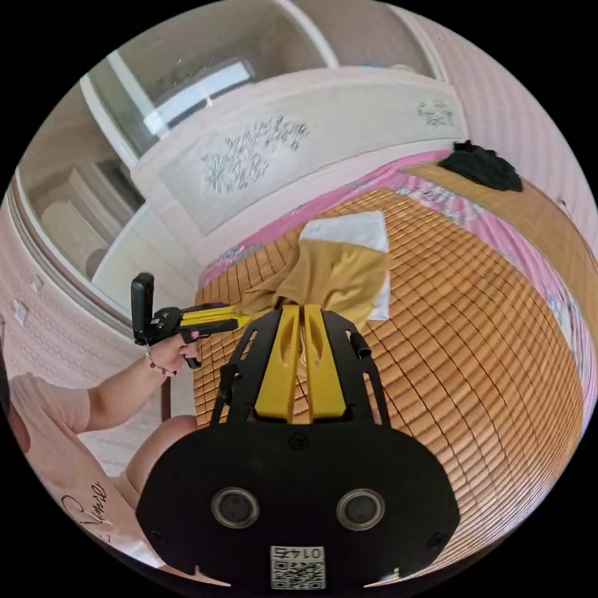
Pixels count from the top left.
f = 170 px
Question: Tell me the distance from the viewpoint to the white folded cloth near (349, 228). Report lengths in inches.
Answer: 17.9

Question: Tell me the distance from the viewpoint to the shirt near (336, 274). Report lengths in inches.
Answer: 15.2

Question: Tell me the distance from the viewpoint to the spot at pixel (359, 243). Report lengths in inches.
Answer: 16.4

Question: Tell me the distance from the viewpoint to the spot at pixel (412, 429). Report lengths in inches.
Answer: 7.4

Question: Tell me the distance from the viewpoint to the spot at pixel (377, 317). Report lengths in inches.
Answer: 12.0

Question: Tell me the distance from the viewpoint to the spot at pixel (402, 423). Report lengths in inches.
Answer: 7.8

